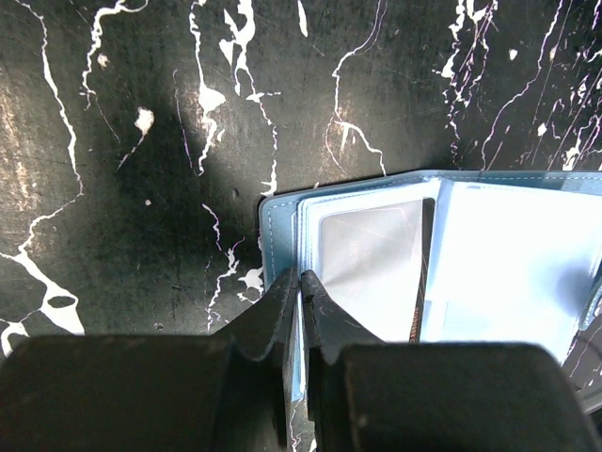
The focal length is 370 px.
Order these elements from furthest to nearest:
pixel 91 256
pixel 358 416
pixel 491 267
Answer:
1. pixel 491 267
2. pixel 91 256
3. pixel 358 416

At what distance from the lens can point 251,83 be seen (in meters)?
0.119

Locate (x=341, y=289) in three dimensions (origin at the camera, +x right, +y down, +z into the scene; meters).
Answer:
(0.018, 0.027, 0.163)

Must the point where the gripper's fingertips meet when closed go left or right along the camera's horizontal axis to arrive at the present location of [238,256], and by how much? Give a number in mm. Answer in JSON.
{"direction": "left", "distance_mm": 23}

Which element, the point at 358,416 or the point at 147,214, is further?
the point at 147,214

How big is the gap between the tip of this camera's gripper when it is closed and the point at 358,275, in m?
0.031

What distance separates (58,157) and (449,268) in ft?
0.533

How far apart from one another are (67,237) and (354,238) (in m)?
0.104

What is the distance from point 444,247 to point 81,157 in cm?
14.7

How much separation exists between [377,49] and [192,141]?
0.074m

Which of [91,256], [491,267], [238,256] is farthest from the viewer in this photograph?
[491,267]

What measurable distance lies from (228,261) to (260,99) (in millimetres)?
60

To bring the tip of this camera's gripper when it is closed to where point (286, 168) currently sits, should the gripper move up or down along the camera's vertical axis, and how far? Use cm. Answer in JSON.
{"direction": "up", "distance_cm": 4.2}

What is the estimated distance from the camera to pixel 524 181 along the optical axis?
6.27 inches

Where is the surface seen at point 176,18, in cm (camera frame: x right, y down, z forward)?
(-3.6, -6.0, 10.3)

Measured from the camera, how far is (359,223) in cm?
15.3

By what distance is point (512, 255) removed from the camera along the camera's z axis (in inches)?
6.72

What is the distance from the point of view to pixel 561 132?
0.640 feet

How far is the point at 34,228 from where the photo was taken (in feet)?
0.355

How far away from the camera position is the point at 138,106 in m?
0.108

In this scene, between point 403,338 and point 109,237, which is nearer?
point 109,237

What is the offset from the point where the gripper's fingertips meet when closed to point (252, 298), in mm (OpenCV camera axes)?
(-19, 9, 3)

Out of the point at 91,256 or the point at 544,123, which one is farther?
the point at 544,123

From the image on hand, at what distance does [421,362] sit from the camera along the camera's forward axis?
0.107ft

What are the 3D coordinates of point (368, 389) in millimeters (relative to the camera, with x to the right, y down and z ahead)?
(6, 14, 31)

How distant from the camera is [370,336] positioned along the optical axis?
80 millimetres

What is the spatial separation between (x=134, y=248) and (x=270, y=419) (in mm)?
85
